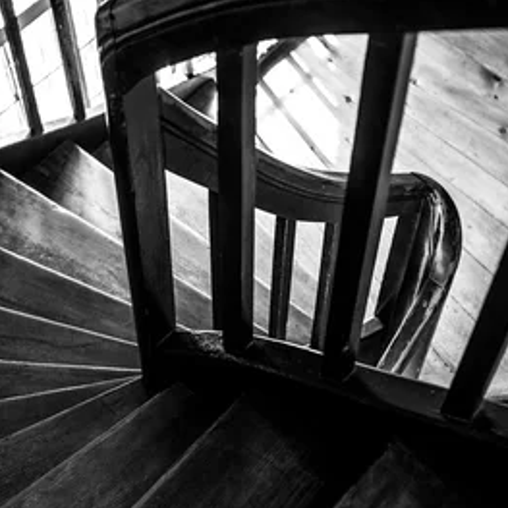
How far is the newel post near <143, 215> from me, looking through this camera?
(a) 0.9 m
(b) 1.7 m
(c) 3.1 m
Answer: (b) 1.7 m
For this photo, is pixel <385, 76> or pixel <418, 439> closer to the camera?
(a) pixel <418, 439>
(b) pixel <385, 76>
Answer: (b) pixel <385, 76>
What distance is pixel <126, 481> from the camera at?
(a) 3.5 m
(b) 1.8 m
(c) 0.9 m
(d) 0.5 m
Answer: (b) 1.8 m
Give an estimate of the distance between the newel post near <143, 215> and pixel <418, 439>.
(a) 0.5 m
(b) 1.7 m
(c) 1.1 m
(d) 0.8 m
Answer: (d) 0.8 m
